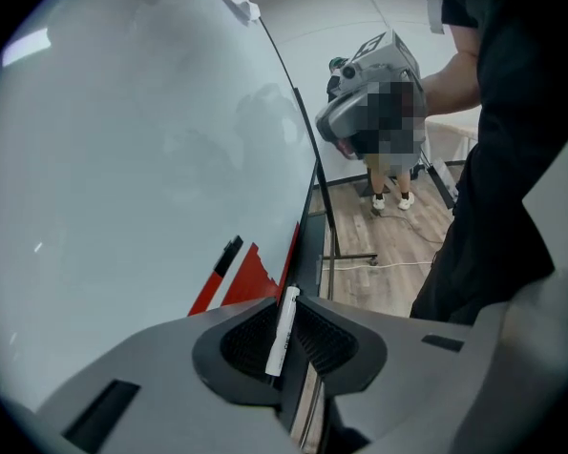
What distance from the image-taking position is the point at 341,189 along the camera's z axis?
1866 mm

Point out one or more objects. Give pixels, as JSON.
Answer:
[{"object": "white whiteboard marker", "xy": [283, 328]}]

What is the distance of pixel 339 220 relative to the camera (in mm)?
1410

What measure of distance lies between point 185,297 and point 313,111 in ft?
6.847

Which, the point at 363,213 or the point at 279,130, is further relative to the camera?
the point at 363,213

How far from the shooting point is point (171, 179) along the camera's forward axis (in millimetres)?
72

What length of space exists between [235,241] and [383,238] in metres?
1.262

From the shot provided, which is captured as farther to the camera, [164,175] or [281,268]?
[281,268]

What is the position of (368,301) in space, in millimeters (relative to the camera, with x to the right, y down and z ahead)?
(520, 467, 764)

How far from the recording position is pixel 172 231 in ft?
0.234

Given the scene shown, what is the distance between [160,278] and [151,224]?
2.9cm

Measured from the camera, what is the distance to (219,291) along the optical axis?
9.7 cm

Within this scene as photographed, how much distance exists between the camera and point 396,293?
719mm

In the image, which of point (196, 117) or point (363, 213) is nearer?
point (196, 117)

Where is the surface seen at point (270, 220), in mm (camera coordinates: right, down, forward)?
(-17, -8, 183)

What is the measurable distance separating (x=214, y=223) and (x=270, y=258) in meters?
0.089

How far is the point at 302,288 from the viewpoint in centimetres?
19.5

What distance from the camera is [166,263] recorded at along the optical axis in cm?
6.6
